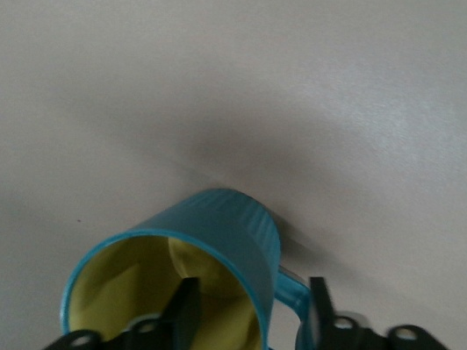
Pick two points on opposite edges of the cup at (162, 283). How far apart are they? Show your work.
Real span ≈ 11.8 cm
Endpoints: (67, 283), (302, 283)
Span in the image = 302 - 67 = 235 px
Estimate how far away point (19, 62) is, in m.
0.214
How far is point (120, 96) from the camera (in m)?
0.210
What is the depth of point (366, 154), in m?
0.201
